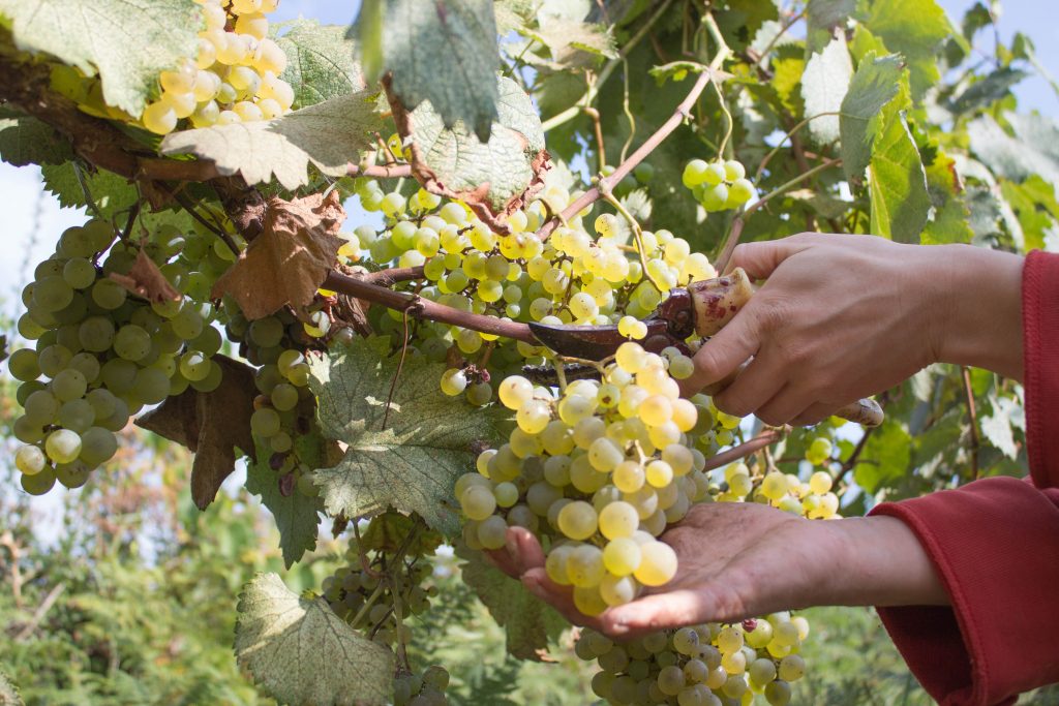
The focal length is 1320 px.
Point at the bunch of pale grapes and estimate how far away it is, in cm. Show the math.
Position in the image: (97, 358)
Endpoints: (40, 493), (155, 250)
Size in the image = √((155 − 40)² + (493 − 250)²) = 269 px
Real size ≈ 14.0 cm
Distance from the camera = focal length × real size / size in the image = 1320 × 14.0 / 269 = 68.7 cm
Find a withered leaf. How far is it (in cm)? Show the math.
Position in the image: (210, 427)
Endpoints: (191, 498), (230, 358)
Size in the image = √((230 − 191)² + (498 − 358)²) = 145 px
Real size ≈ 8.5 cm
Distance from the camera = focal length × real size / size in the image = 1320 × 8.5 / 145 = 77.4 cm
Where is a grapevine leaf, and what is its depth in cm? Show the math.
Position in the image: (285, 141)
Endpoints: (165, 153), (384, 128)
Size in the image = √((384 − 165)² + (153 − 128)²) = 220 px
Real size ≈ 10.8 cm
Distance from the camera = focal length × real size / size in the image = 1320 × 10.8 / 220 = 64.8 cm
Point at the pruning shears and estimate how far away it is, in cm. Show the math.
Position in the image: (682, 325)
Endpoints: (530, 325), (879, 407)
Size in the image = √((879 − 530)² + (407 − 325)²) = 359 px
Real size ≈ 19.6 cm
Distance from the camera = focal length × real size / size in the image = 1320 × 19.6 / 359 = 72.1 cm
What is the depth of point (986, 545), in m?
0.699
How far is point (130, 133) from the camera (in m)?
0.644
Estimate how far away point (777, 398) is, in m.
0.762
